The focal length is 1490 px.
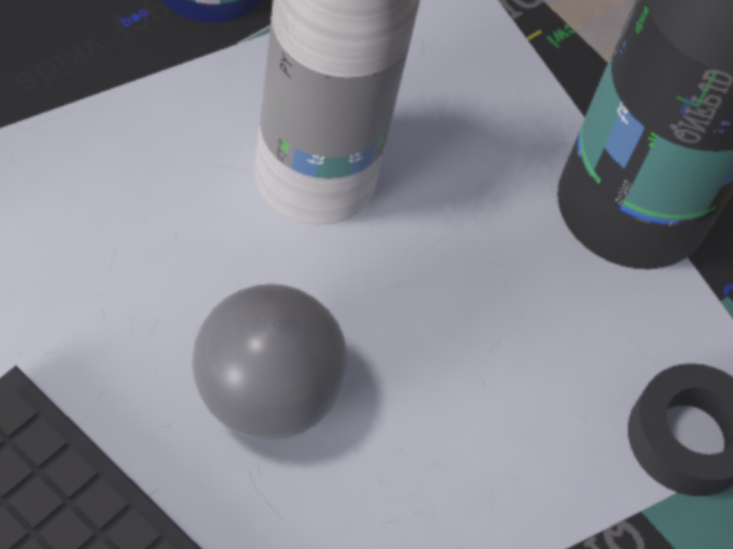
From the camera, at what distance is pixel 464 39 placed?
2.564 ft

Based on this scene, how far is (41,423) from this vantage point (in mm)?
624

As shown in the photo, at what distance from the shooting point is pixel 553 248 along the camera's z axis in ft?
2.370

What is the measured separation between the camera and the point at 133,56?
0.749 meters

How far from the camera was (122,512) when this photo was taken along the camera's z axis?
61.3 cm

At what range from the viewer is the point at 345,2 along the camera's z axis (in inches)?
22.95

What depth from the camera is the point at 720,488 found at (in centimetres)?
66.1

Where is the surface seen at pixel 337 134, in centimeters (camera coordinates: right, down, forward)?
(-1.2, -6.1, 64.9)

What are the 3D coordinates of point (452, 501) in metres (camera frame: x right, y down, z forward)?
(0.037, 0.099, 0.649)

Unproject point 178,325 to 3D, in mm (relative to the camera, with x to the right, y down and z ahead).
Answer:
(-86, 23, 675)

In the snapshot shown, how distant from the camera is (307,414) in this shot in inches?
24.19

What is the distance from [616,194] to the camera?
68.3 centimetres
